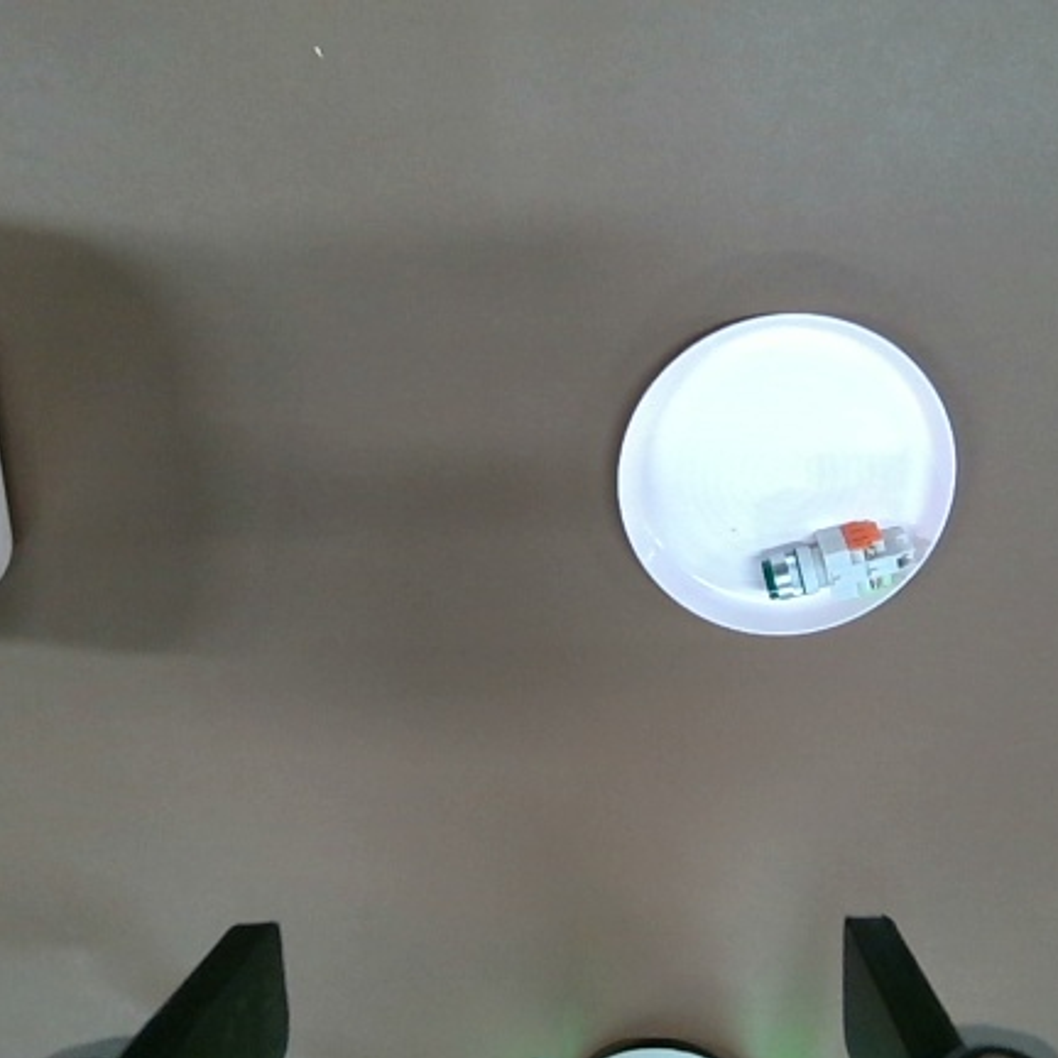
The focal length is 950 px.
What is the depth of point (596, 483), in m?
0.547
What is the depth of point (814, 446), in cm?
52.8
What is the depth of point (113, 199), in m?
0.494
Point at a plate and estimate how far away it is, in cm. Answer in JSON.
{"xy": [794, 427], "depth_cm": 52.3}
